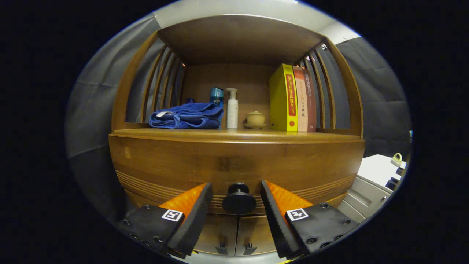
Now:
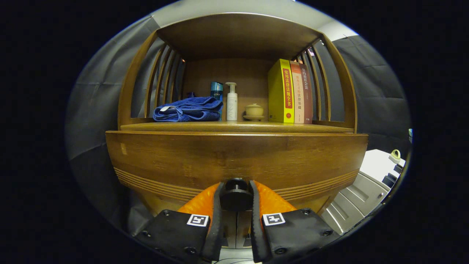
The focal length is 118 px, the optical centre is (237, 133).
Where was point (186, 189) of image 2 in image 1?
hidden
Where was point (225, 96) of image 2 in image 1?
[225, 103]
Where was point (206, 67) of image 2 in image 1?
[207, 72]
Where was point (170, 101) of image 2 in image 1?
[168, 106]
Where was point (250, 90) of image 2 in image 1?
[251, 97]
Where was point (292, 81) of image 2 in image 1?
[296, 88]
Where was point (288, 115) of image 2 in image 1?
[291, 123]
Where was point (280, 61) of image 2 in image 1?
[283, 66]
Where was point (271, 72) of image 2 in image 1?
[273, 77]
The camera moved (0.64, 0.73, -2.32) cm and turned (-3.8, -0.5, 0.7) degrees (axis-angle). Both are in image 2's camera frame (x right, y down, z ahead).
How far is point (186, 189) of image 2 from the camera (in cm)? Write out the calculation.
Match in image 1: hidden, so can't triangulate
Depth ≈ 16.3 cm
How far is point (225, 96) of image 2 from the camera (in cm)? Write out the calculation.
Match in image 1: (225, 103)
Lens distortion: too large to triangulate
Depth ≈ 58.2 cm
